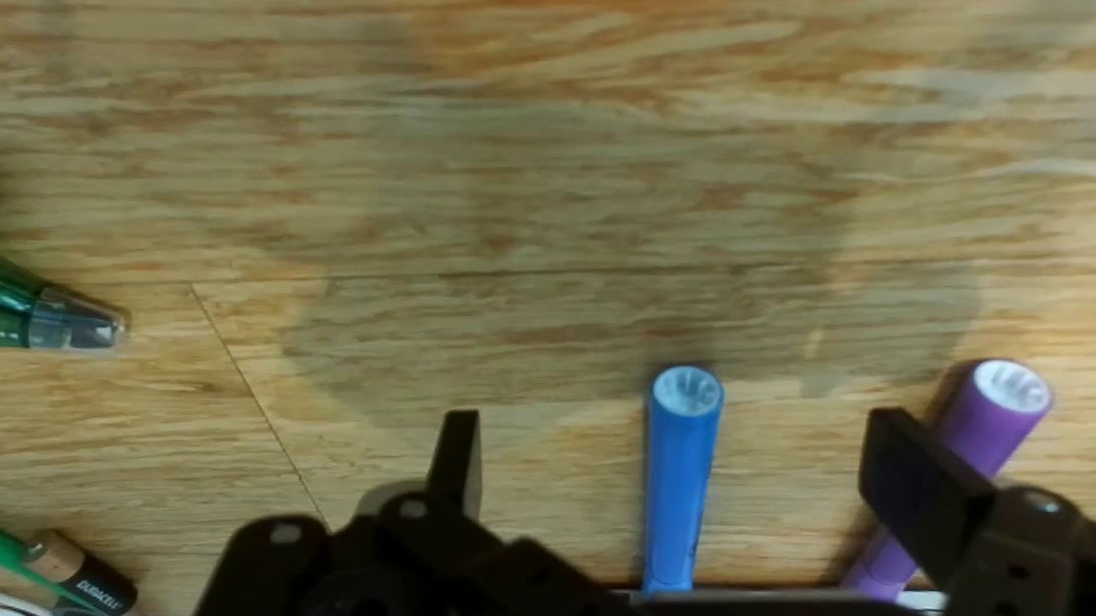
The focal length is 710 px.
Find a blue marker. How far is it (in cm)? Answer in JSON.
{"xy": [679, 476], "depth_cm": 19.3}
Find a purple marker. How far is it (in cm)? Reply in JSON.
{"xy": [983, 427], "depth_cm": 17.2}
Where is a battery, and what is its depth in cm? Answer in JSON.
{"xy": [87, 578], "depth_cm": 27.6}
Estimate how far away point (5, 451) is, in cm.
23.2
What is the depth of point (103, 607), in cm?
28.6
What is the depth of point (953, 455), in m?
0.131
